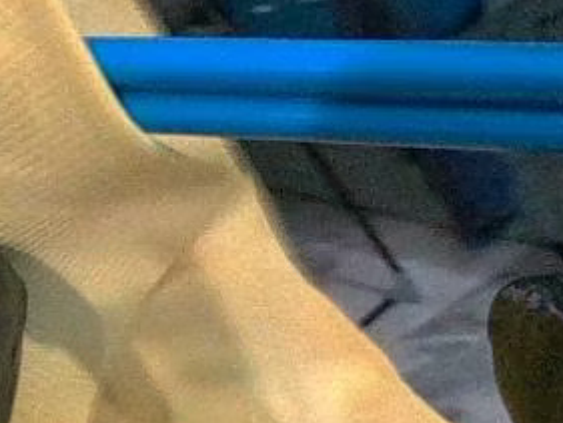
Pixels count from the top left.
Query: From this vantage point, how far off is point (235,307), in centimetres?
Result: 11.9 cm.
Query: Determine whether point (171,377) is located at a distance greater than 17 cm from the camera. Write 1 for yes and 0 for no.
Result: 0
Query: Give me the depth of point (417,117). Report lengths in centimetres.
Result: 8.4 cm.
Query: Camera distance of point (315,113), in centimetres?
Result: 8.4 cm.
